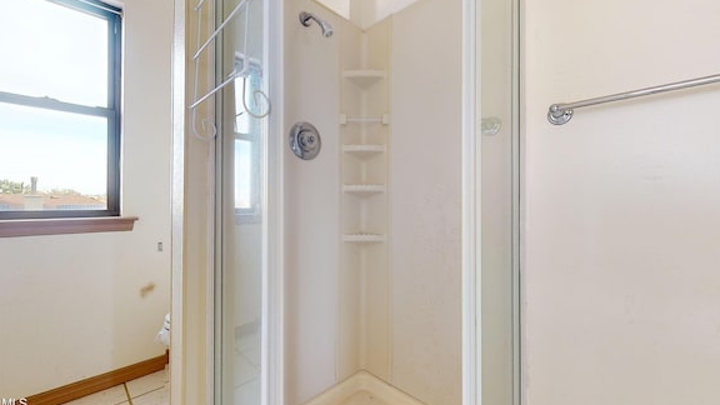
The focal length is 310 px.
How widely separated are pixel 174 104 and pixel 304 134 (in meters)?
0.60

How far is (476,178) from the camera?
0.61 m

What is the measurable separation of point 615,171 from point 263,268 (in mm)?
853

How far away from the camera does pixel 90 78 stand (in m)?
1.84

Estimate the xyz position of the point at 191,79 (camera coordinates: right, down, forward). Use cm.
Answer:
(-55, -40, 98)

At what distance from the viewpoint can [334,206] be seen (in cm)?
169

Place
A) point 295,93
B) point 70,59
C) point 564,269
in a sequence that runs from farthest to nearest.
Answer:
point 70,59 > point 295,93 > point 564,269

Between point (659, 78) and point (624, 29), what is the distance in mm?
138

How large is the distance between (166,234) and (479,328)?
2.05 meters

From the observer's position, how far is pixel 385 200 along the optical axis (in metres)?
1.75

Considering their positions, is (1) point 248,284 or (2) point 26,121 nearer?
(1) point 248,284

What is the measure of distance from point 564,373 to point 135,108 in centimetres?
244

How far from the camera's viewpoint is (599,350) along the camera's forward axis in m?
0.75

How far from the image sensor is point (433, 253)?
155 cm

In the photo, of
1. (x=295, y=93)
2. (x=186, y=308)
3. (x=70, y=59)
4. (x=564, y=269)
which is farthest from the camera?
(x=70, y=59)

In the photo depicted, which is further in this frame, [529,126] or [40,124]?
[40,124]

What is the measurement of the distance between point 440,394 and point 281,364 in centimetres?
109

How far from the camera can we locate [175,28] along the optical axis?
1.03m

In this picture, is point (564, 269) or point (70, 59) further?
point (70, 59)

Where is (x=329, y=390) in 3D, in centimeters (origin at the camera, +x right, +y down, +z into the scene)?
(-16, 99, 164)

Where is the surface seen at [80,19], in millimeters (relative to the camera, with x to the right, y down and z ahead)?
(-1685, -1105, 1812)

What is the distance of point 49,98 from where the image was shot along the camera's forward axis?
5.57 ft

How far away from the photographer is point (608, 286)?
74 centimetres
